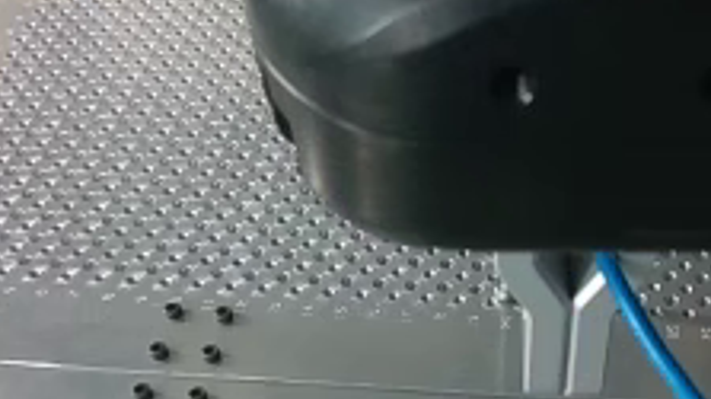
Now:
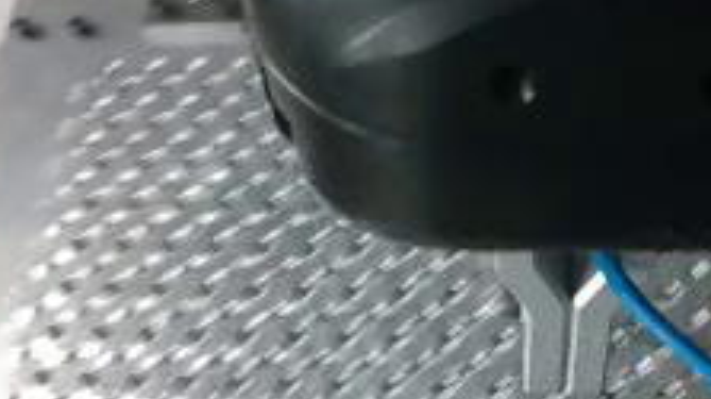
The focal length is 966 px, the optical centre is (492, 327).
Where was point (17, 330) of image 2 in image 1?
out of view
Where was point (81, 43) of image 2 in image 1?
out of view
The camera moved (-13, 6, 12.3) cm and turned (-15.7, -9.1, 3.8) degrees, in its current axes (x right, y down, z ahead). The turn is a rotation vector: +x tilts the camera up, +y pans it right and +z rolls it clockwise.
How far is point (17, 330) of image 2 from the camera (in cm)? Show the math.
In image 1: out of view, so can't triangulate
Depth by eye ≈ 39.1 cm
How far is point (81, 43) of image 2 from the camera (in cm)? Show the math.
In image 1: out of view, so can't triangulate
Depth by eye ≈ 45.2 cm
